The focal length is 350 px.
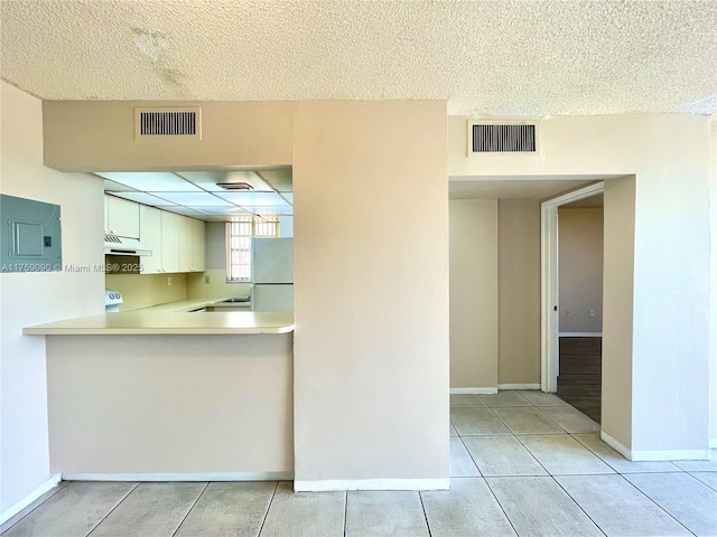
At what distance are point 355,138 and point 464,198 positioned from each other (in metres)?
2.03

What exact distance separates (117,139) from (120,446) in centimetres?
190

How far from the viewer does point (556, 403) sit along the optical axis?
3.51 m

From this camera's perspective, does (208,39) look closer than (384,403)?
Yes

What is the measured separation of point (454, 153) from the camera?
2.31 meters

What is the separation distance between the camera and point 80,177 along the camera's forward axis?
236cm

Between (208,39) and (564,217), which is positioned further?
(564,217)

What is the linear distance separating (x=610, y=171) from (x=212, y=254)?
5101 mm

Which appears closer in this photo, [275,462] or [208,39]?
[208,39]

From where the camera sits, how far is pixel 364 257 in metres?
2.11

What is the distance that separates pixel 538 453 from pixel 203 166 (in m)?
3.02

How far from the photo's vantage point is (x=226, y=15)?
1.39 m

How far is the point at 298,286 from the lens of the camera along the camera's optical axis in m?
2.10

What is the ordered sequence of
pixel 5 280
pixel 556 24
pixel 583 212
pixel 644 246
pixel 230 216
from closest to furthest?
pixel 556 24 → pixel 5 280 → pixel 644 246 → pixel 230 216 → pixel 583 212

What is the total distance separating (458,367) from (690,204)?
2.39m

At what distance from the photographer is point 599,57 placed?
5.49 feet

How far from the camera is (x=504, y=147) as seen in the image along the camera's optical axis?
232 cm

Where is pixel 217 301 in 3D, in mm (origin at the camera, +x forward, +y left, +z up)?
(5184, 2082, -489)

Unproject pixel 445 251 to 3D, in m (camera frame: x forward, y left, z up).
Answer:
(2.11, -0.52, 0.10)

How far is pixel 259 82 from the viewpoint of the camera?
1.88m

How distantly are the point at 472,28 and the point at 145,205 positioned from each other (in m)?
3.65

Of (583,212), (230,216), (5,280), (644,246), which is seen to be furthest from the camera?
(583,212)

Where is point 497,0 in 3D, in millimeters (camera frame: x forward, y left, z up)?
(1315, -524, 1008)
